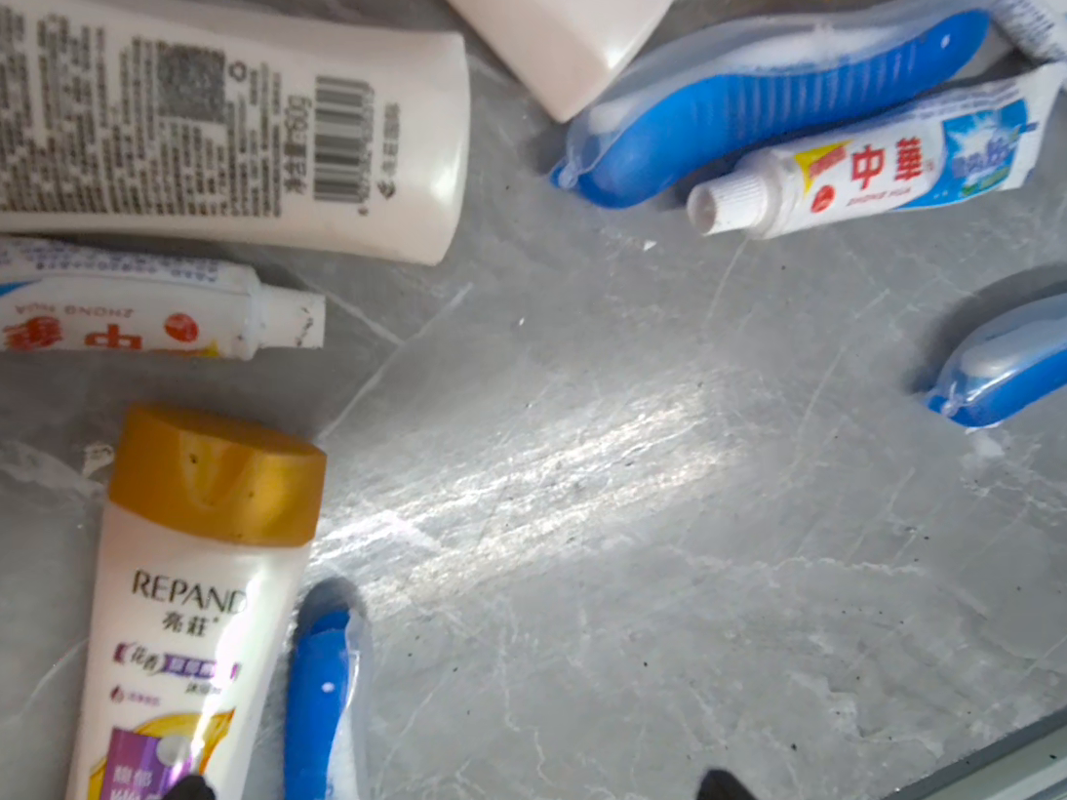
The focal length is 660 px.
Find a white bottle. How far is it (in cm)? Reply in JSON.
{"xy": [183, 643], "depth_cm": 13.4}
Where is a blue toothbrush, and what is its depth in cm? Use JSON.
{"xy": [315, 775], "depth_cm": 16.1}
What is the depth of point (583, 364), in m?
0.165
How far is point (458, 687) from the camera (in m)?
0.181
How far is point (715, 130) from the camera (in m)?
0.144
